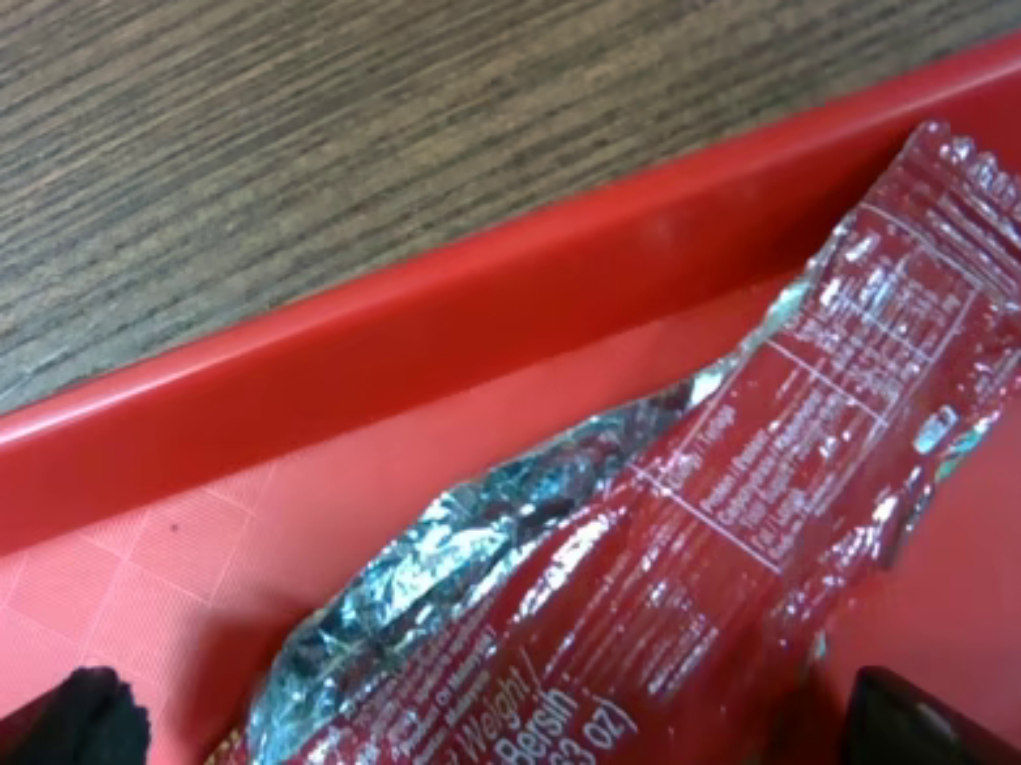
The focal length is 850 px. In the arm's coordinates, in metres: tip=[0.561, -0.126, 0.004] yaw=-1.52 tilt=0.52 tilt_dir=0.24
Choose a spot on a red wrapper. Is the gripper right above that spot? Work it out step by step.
Red wrapper: pixel (534, 758)
Where the gripper would land: (486, 710)
Error right in the picture ≈ 0.006 m
Error up in the picture ≈ -0.003 m
Picture right, in the arm's axes = (cos(yaw), sin(yaw)) = (cos(-1.52), sin(-1.52)) = (0.051, -0.999)
Picture up, in the arm's axes = (-sin(yaw), cos(yaw)) = (0.999, 0.051)
Move = error right * picture right + error up * picture up = 0.006 * (0.051, -0.999) + (-0.003) * (0.999, 0.051) = (-0.003, -0.006) m
Goal = tip + move = (0.561, -0.126) + (-0.003, -0.006) = (0.558, -0.132) m
Distance to move = sqrt((-0.003)^2 + (-0.006)^2) = 0.007 m
Lined up (within 0.02 m)? 0.007 < 0.02, so yes
